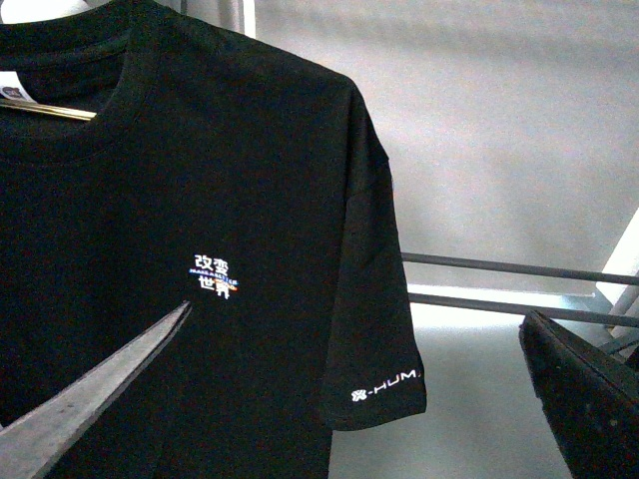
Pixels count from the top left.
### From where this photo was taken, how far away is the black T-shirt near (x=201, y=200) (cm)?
Around 30.5 centimetres.

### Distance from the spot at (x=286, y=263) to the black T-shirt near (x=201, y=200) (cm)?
roughly 8.9 centimetres

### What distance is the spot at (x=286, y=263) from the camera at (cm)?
The spot at (x=286, y=263) sits about 34.4 centimetres away.

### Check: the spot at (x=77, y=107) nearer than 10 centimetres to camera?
no

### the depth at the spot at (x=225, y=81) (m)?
Approximately 0.266 metres.

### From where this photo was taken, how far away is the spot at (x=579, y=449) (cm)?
The camera is 8.0 centimetres from the spot at (x=579, y=449).

